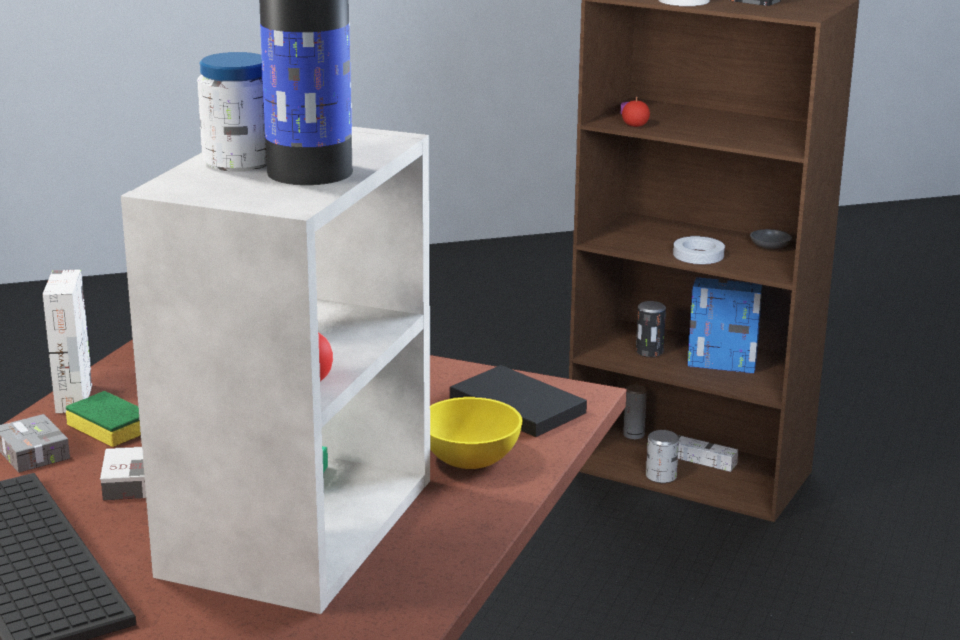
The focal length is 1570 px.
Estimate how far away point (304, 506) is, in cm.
160.3
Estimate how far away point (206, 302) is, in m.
1.553
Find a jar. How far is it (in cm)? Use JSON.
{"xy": [232, 111], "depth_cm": 158.9}
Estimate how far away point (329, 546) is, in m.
1.741
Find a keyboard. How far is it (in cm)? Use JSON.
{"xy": [50, 572], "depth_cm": 168.7}
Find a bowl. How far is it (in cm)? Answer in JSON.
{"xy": [473, 427], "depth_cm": 200.9}
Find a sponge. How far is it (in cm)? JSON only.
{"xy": [105, 418], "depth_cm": 200.5}
